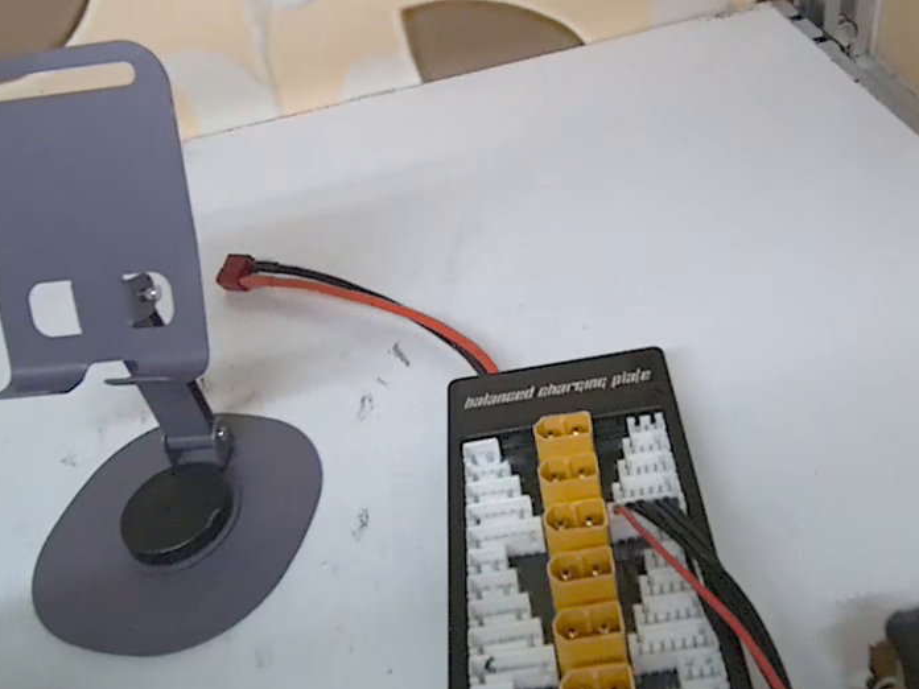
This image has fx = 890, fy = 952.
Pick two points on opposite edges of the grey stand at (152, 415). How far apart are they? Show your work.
True size ≈ 15.0 cm
Opposite edges: (77, 47), (199, 643)
Size in pixels = sqrt((199 - 77)^2 + (643 - 47)^2) = 608 px
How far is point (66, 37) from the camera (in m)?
0.460
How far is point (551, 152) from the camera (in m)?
0.399
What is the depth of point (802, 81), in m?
0.414
